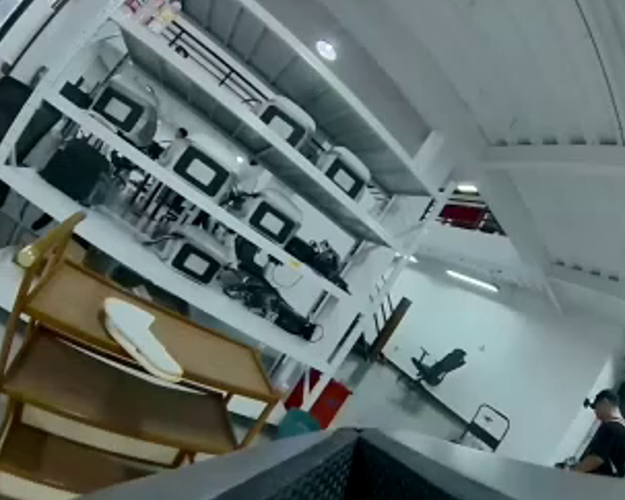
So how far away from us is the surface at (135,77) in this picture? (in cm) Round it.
Approx. 165 cm.

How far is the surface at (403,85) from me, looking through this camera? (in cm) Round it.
Approx. 229 cm.

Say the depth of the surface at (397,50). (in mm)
Approx. 2162 mm.

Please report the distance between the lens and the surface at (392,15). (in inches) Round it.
Approx. 80 in.

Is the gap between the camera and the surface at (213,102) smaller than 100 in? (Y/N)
Y.

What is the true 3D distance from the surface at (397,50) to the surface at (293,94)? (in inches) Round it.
Approx. 38 in.

